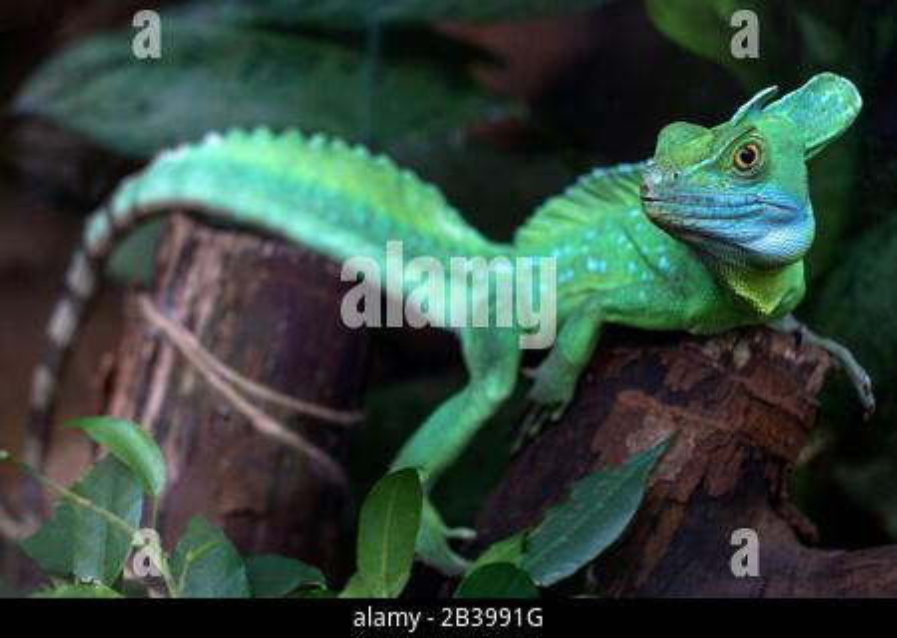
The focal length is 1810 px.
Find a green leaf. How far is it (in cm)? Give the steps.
Position in the image: (242, 88)
Opposite edges: (26, 84), (493, 100)
Apparent size = √((493 − 26)² + (100 − 84)²) = 467 px
Actual size ≈ 26.5 cm
Distance from the camera = focal length × actual size ÷ apparent size = 1810 × 26.5 ÷ 467 = 102.7 cm
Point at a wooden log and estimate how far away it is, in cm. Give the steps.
Position in the image: (260, 345)
Opposite edges: (220, 230), (268, 549)
Apparent size = √((268 − 220)² + (549 − 230)²) = 323 px
Actual size ≈ 15.8 cm
Distance from the camera = focal length × actual size ÷ apparent size = 1810 × 15.8 ÷ 323 = 88.5 cm
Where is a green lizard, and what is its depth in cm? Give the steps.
Position in the image: (597, 236)
Opposite edges: (70, 272), (812, 230)
Apparent size = √((812 − 70)² + (272 − 230)²) = 743 px
Actual size ≈ 32.1 cm
Distance from the camera = focal length × actual size ÷ apparent size = 1810 × 32.1 ÷ 743 = 78.2 cm
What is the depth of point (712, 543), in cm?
72.7
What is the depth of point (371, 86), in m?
1.006
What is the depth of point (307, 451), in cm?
88.9
